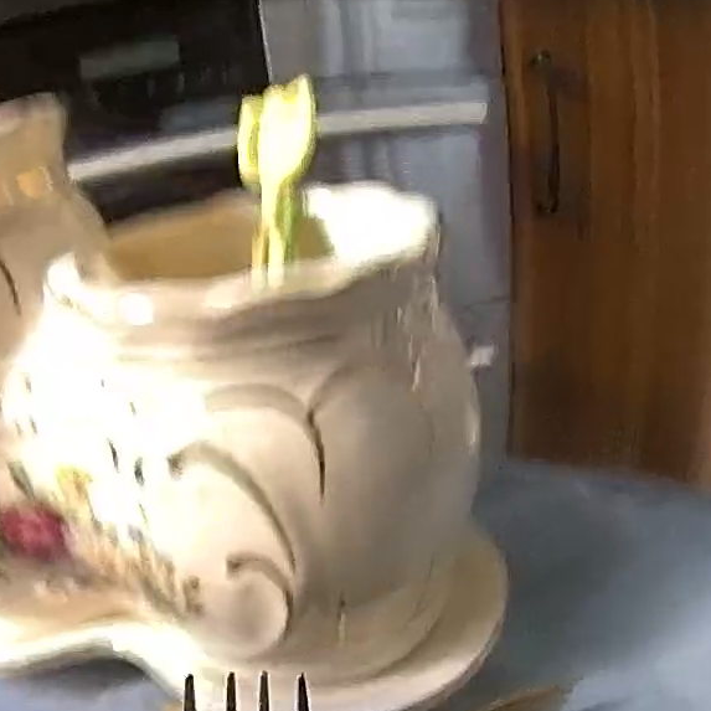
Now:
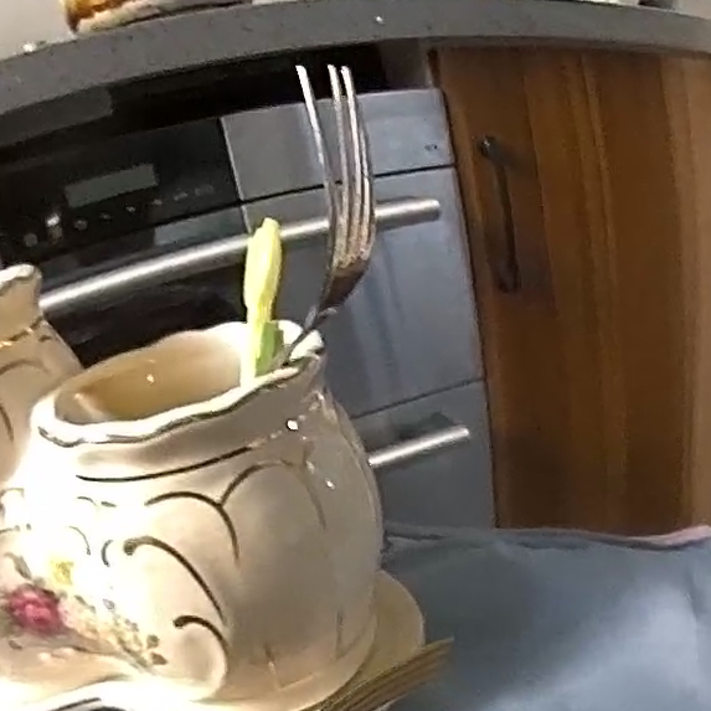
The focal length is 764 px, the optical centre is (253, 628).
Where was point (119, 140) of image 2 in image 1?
[142, 17]
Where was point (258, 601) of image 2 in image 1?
[342, 542]
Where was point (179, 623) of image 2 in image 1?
[232, 563]
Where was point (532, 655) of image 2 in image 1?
[618, 624]
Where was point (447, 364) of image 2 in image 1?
[474, 282]
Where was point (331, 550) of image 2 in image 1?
[433, 485]
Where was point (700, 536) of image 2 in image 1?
out of view
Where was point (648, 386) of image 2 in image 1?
[675, 330]
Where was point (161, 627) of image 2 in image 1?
[207, 567]
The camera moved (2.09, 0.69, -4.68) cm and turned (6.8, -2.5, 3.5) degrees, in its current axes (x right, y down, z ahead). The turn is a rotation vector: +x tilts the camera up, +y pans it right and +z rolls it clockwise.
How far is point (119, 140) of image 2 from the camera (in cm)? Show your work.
Match in image 1: (142, 17)
Lens distortion: too large to triangulate
Estimated depth ≈ 48.2 cm
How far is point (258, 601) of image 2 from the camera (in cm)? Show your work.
Match in image 1: (342, 542)
Lens distortion: small
Corrected for the turn = (342, 542) rotated by (-6.8, 2.5, -3.5) degrees = (373, 626)
Parallax in x = 373 − 258 = 115 px
Pixels from centre = 373 − 253 = 120 px
Depth = (focal length × move right − pixels from centre × move ahead) / parallax = (764 × 2.09 − 120 × (-4.68)) / 115 = (1596.76 − (-561.6)) / 115 = 2158.36 / 115 = 18.8 cm
